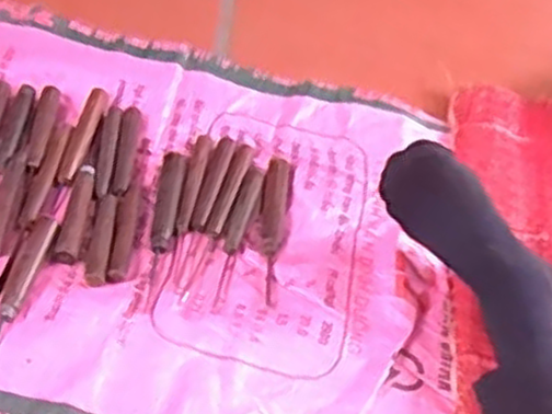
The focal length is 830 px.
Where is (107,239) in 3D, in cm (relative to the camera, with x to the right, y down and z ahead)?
(-15.6, 2.9, 76.2)

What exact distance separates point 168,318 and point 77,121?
0.790ft

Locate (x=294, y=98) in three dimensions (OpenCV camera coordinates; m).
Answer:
(0.014, -0.117, 0.954)

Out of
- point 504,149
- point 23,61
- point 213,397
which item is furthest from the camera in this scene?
point 504,149

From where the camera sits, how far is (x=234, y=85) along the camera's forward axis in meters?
0.949

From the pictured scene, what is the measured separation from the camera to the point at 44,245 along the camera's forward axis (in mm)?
733

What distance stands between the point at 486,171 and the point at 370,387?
1.005ft

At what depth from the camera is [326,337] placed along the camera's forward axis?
753 millimetres

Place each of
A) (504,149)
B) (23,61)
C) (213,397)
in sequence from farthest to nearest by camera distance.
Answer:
1. (504,149)
2. (23,61)
3. (213,397)

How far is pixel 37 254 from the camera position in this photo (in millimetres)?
727

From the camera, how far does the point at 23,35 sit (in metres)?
0.912

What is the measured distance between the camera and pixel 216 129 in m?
0.888

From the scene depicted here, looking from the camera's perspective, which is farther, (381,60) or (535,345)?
(381,60)

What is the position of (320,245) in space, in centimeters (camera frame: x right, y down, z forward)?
(3.9, 3.8, 82.0)

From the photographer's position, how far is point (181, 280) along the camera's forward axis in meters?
0.760

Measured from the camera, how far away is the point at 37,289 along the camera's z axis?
709 mm

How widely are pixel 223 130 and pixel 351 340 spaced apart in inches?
10.55

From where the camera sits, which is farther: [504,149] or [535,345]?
[504,149]

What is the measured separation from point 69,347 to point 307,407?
20.8 centimetres

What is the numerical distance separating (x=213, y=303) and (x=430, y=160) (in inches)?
8.60

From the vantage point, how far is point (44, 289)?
2.334 feet

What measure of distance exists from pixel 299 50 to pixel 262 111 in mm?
111
